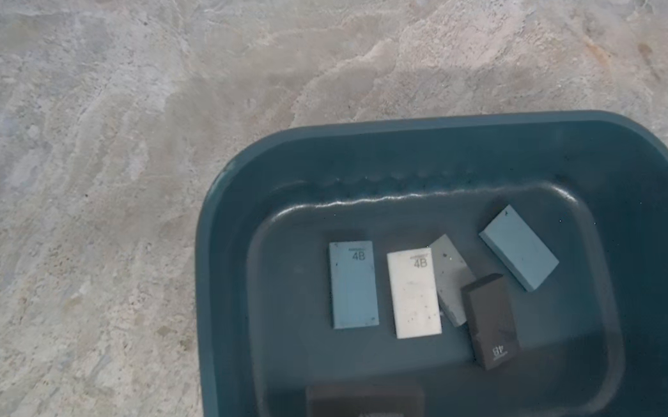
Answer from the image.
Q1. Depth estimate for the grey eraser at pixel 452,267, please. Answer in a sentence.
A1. The grey eraser at pixel 452,267 is at a depth of 23.9 cm.

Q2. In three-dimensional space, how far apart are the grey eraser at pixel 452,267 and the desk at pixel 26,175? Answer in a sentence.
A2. The distance of the grey eraser at pixel 452,267 from the desk at pixel 26,175 is about 23.4 cm.

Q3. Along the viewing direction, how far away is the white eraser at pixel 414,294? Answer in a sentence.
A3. The range from the camera to the white eraser at pixel 414,294 is 22.7 cm.

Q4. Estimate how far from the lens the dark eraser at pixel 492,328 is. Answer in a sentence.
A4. Measured from the camera, the dark eraser at pixel 492,328 is 22.6 cm away.

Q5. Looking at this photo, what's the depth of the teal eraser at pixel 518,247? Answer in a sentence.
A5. From the viewpoint of this photo, the teal eraser at pixel 518,247 is 24.7 cm away.

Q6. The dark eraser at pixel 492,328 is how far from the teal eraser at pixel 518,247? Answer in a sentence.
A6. The actual distance between the teal eraser at pixel 518,247 and the dark eraser at pixel 492,328 is close to 5.0 cm.

